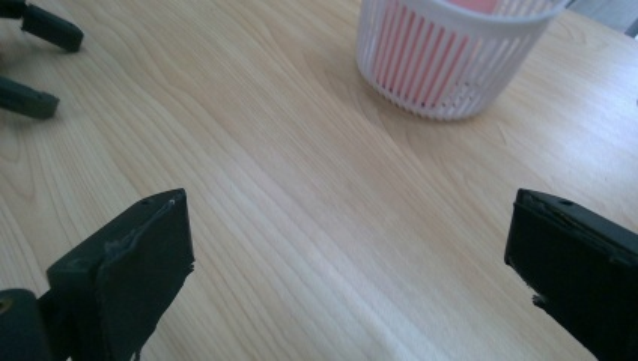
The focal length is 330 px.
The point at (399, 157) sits 0.238 m from the camera.
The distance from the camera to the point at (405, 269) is 0.194 m.
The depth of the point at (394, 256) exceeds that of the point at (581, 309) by 0.131 m.
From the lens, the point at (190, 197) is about 0.218 m away.
